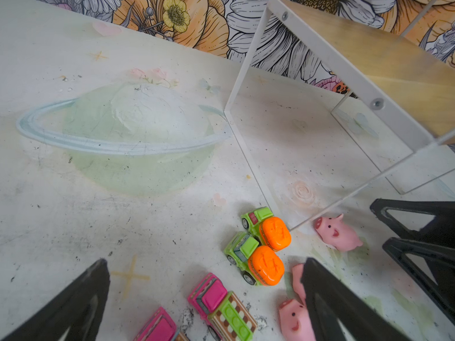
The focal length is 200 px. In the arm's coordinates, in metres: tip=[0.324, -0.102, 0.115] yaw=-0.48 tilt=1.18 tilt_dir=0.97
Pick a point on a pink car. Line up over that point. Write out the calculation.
Pink car: pixel (207, 296)
Where the gripper would land: (171, 301)
Error right in the picture ≈ 0.023 m
Error up in the picture ≈ 0.001 m
Picture right, in the arm's axes = (cos(yaw), sin(yaw)) = (cos(-0.48), sin(-0.48)) = (0.887, -0.462)
Picture up, in the arm's axes = (-sin(yaw), cos(yaw)) = (0.462, 0.887)
Move = error right × picture right + error up × picture up = 0.023 × (0.887, -0.462) + 0.001 × (0.462, 0.887) = (0.021, -0.010) m
New position = tip + move = (0.324, -0.102) + (0.021, -0.010) = (0.345, -0.112) m
Length of the move = √(0.021² + (-0.010)²) = 0.023 m
Lined up to begin with (within 0.02 m)? 0.023 ≥ 0.02, so no
